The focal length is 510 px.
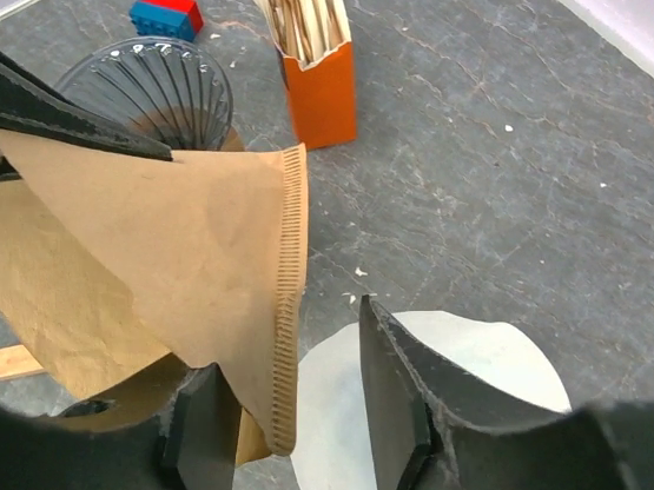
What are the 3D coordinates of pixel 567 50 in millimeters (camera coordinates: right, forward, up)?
(243, 524, 197)

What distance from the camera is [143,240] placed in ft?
0.372

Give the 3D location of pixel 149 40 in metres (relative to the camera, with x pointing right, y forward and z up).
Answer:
(-0.103, 0.293, 0.119)

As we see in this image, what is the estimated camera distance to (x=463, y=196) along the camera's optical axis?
468mm

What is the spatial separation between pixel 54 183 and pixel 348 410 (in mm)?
133

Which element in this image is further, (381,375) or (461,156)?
(461,156)

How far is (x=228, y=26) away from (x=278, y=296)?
49.7 centimetres

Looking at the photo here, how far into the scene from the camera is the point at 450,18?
21.59 inches

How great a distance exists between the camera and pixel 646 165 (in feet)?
1.544

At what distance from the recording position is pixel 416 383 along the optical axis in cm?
8.5

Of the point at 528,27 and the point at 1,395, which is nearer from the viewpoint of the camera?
the point at 1,395

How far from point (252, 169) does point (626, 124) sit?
1.482ft

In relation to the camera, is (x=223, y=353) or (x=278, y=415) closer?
(x=223, y=353)

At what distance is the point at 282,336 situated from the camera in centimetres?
13.8

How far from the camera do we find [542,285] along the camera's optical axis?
432 millimetres

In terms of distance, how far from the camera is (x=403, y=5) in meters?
0.559

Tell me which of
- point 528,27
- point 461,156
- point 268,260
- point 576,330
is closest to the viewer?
point 268,260

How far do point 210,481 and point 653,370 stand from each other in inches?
16.58

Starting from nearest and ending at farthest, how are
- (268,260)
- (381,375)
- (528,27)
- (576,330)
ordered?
(381,375), (268,260), (576,330), (528,27)

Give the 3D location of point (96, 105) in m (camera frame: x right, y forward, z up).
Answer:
(-0.138, 0.300, 0.084)

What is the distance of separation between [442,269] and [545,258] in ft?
0.288

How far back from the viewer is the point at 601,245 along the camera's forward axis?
44.3 cm

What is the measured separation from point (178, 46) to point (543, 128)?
35.2 centimetres
